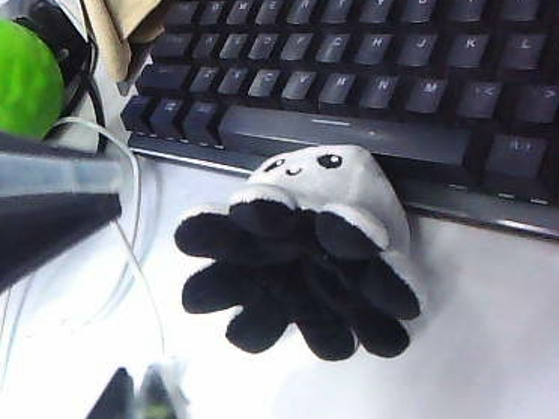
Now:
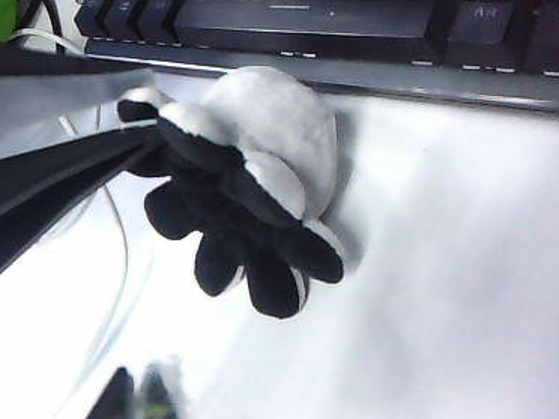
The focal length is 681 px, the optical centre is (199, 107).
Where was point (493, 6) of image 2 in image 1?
[527, 141]
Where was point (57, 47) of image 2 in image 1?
[100, 137]
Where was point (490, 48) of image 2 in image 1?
[525, 180]
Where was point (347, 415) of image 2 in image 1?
out of view
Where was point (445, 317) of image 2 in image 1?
out of view
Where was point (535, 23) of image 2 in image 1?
out of view
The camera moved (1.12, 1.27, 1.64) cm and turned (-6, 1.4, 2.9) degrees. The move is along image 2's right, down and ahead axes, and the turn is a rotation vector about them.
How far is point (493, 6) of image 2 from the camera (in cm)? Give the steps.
In image 1: (527, 141)
Lens distortion: small
Without the rotation = (527, 141) rotated by (6, -1.4, -2.9) degrees = (507, 54)
Shift in y = 54 - 6 = 48 px
Pixels from centre = 54 - 107 = -53 px
Depth = (focal length · move down - pixels from centre · move ahead) / shift = (681 · 1.27 - (-53) · 1.64) / 48 = (864.87 - (-86.92)) / 48 = 951.79 / 48 = 19.8 cm
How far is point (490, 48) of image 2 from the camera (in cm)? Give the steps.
In image 1: (525, 180)
Lens distortion: small
Without the rotation = (525, 180) rotated by (6, -1.4, -2.9) degrees = (505, 92)
Shift in y = 92 - 48 = 44 px
Pixels from centre = 92 - 107 = -15 px
Depth = (focal length · move down - pixels from centre · move ahead) / shift = (681 · 1.27 - (-15) · 1.64) / 44 = (864.87 - (-24.6)) / 44 = 889.47 / 44 = 20.2 cm
